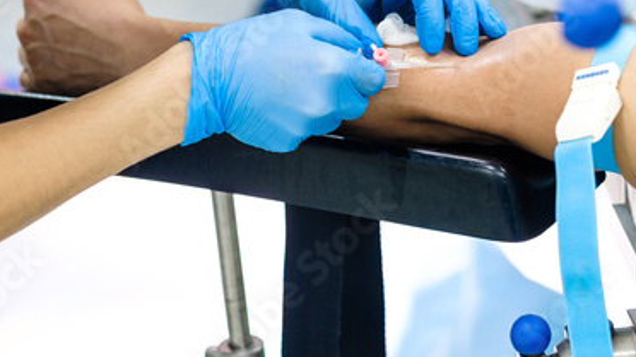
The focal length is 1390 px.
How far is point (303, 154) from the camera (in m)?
1.050
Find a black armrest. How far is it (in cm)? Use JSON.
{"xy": [354, 178], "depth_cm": 102.8}
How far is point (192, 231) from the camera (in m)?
1.792
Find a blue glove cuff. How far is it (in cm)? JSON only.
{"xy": [200, 98], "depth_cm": 104.8}
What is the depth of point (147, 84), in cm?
105.6
